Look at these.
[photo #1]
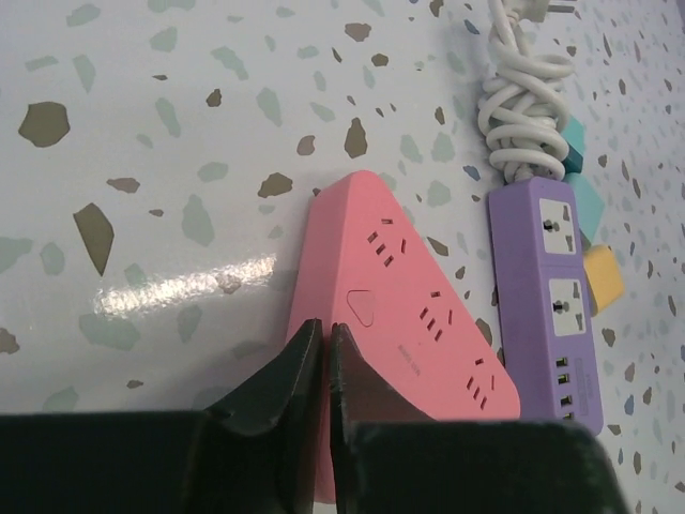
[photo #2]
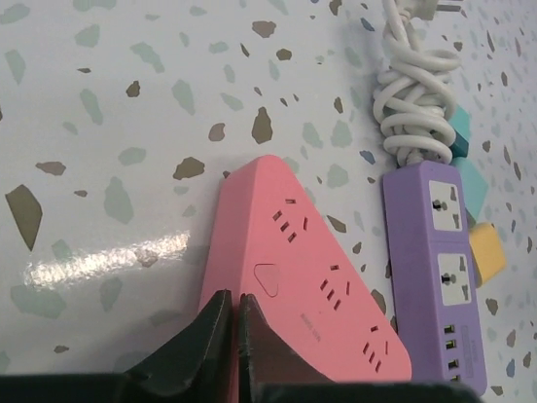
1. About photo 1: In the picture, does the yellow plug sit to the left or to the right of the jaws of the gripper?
right
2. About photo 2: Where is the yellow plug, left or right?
right
